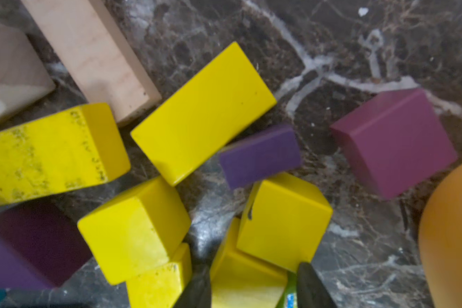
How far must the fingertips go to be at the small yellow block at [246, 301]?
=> 0.012 m, roughly.
